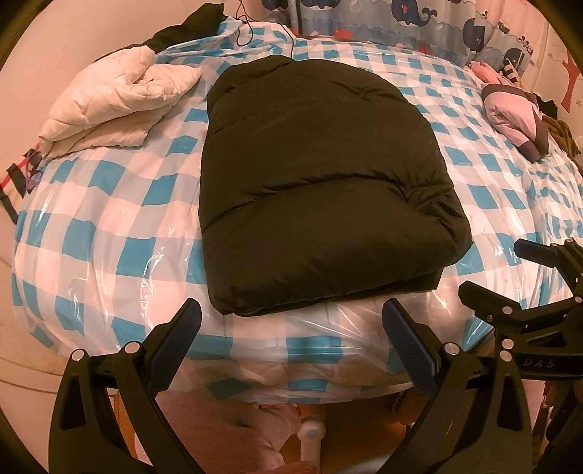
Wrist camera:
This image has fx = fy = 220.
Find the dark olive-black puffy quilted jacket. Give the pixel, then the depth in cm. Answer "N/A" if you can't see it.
[313, 182], 14.4 cm
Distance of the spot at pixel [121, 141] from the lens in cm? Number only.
27.9
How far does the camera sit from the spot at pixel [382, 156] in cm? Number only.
15.6
